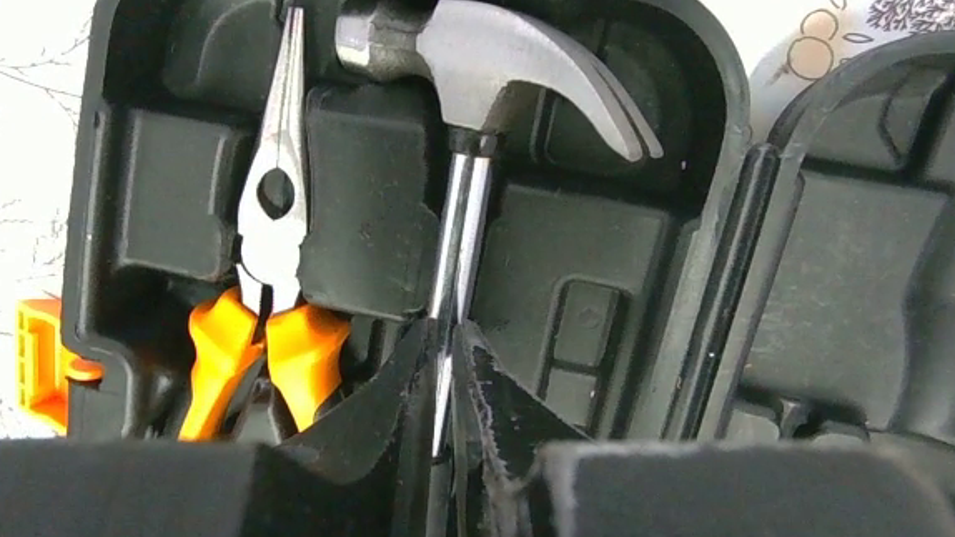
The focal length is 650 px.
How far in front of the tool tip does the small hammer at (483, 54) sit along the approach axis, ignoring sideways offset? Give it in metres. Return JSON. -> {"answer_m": 0.03}
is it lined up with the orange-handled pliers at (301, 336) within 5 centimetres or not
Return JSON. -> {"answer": true}
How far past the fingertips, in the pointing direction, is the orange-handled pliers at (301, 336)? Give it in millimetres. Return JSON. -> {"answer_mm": 6}
